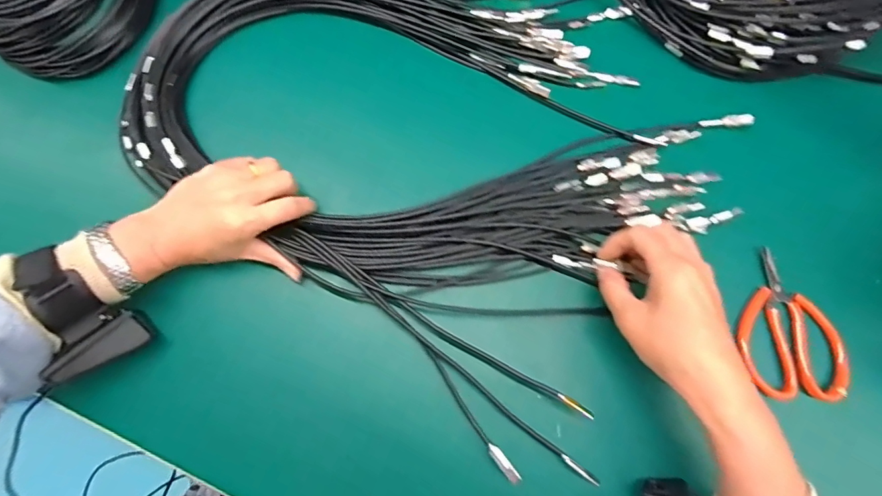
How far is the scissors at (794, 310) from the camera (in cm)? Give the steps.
Opposite edges: (761, 248), (842, 400)
Actual size across the view ≈ 13.7 cm
Apparent size = √((842 - 761)² + (400 - 248)²) = 172 px
Focal length ≈ 440 px
Depth = focal length · actual size / apparent size = 440 · 13.7 / 172 = 35.0 cm
